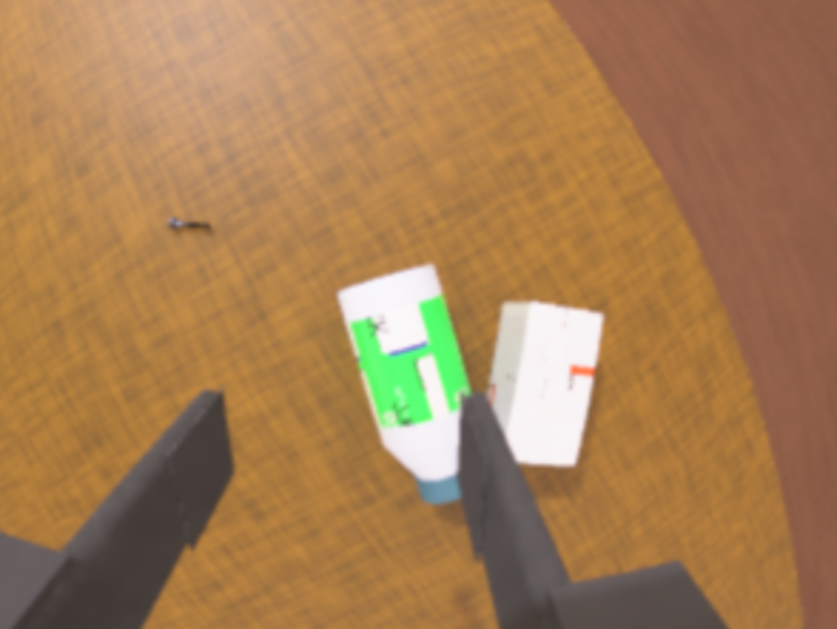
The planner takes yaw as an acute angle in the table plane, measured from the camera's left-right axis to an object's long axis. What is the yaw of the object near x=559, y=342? approx. 80 deg
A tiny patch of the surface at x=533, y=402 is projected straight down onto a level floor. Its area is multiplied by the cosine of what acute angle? approx. 0 deg
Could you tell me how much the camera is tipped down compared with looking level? approx. 83 deg
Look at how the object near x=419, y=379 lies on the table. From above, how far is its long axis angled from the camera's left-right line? approx. 73 deg
